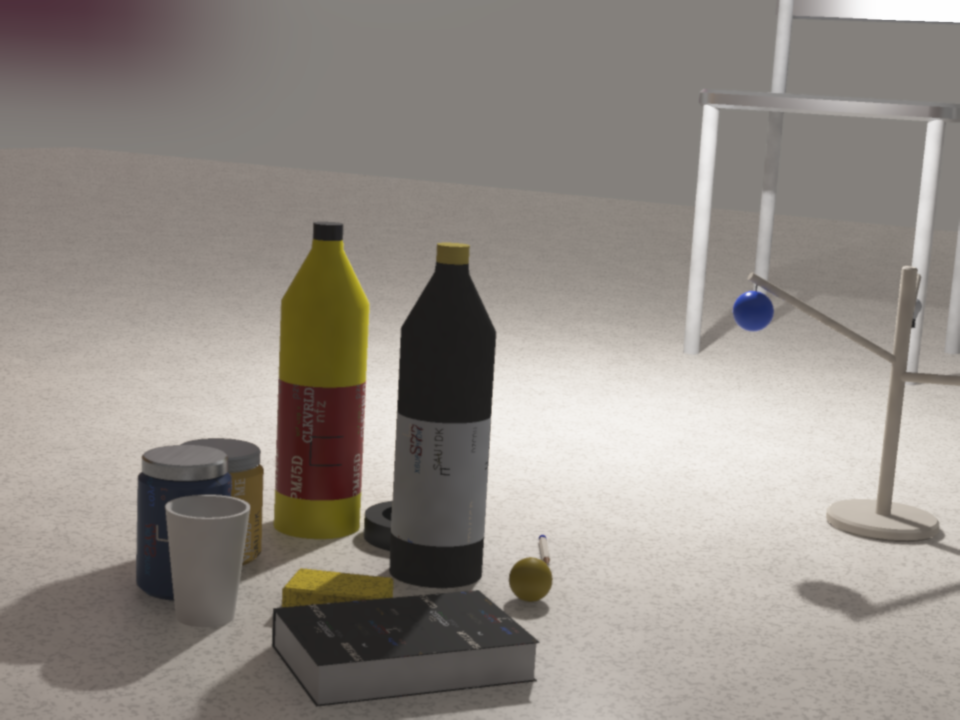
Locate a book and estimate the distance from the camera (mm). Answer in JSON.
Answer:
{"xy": [402, 646], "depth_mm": 1153}

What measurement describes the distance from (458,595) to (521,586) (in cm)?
9.1

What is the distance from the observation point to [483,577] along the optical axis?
1.42 m

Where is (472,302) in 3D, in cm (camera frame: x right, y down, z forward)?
(-0.7, -5.2, 135.9)

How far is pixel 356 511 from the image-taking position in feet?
5.02

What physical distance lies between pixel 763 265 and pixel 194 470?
1.88 metres

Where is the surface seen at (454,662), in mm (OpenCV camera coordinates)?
(-19, 231, 1154)

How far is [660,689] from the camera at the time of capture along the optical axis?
1182mm

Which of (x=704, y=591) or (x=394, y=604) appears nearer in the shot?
(x=394, y=604)

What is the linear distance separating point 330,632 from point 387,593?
0.449 feet

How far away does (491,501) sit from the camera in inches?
65.96

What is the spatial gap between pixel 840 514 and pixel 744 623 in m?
0.36

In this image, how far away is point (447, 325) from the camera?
134.4 centimetres

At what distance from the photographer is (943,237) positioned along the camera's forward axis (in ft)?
17.11

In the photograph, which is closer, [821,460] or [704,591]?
[704,591]

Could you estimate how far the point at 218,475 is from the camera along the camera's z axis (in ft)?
4.30

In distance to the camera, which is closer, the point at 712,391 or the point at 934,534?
the point at 934,534

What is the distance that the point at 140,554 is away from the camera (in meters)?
1.32
